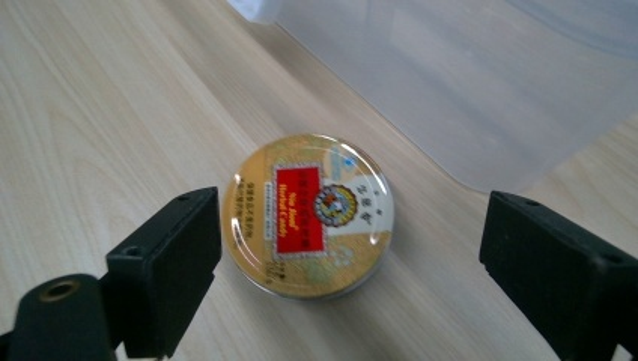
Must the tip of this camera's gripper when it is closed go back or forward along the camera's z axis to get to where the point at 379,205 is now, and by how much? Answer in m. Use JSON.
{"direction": "forward", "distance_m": 0.019}

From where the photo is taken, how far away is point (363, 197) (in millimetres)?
133

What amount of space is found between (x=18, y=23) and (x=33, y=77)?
5.5 centimetres

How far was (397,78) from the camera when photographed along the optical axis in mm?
187

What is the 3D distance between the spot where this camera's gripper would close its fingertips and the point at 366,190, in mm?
25

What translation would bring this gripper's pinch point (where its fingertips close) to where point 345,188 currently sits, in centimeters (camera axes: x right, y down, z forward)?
(0.2, -0.5, 2.3)

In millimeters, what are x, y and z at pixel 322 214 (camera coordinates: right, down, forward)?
(2, 13, 131)

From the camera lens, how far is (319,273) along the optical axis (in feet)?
0.40

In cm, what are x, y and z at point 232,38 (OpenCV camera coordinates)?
(-5.4, -9.1, 20.6)

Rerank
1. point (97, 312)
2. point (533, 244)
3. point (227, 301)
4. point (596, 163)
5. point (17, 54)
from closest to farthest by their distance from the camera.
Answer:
point (97, 312), point (533, 244), point (227, 301), point (596, 163), point (17, 54)

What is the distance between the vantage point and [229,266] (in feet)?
0.48

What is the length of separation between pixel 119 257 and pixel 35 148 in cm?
16.8

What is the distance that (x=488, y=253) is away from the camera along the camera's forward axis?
0.299ft

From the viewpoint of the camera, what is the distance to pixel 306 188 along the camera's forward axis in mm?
136

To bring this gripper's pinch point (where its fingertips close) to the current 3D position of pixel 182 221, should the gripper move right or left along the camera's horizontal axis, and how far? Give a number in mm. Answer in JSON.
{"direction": "left", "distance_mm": 40}

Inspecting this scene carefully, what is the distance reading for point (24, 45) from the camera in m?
0.21

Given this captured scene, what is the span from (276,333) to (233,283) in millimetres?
28

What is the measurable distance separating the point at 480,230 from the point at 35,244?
0.21m

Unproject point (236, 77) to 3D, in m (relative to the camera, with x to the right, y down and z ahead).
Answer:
(-0.048, -0.061, 0.192)

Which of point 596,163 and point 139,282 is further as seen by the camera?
point 596,163

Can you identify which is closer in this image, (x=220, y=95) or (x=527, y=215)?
(x=527, y=215)

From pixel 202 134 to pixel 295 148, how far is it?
0.06 metres

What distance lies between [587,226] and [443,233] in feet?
0.22

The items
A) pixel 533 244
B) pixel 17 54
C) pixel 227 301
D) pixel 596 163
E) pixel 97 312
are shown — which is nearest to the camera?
pixel 97 312

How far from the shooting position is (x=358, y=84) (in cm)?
18.7

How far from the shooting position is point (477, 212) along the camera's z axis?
0.15 m
